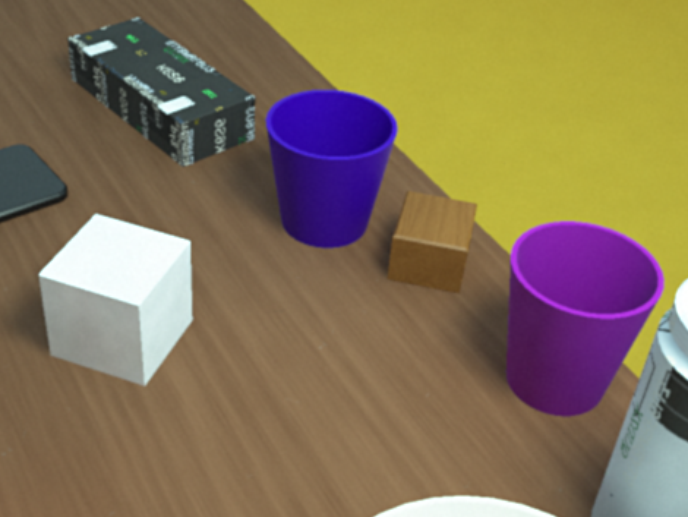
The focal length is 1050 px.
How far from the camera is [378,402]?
582 millimetres

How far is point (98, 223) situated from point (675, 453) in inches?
13.07

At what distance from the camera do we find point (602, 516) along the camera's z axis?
1.645 feet

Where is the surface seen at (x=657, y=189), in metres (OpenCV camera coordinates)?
(0.695, -0.152, 2.337)

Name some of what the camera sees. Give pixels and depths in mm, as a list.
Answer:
- box (163, 90): 756 mm
- cup (567, 341): 539 mm

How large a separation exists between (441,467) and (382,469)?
31 mm

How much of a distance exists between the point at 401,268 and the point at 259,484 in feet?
0.60

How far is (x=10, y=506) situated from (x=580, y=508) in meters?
0.28

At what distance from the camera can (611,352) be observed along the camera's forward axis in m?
0.55

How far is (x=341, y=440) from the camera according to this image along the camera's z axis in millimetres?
558

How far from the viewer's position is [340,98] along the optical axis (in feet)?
2.27

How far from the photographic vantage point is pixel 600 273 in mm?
591

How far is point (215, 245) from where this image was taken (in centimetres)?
68.0

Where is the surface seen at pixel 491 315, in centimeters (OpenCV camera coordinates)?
(9.0, 3.5, 64.6)

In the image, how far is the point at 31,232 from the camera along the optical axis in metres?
0.68
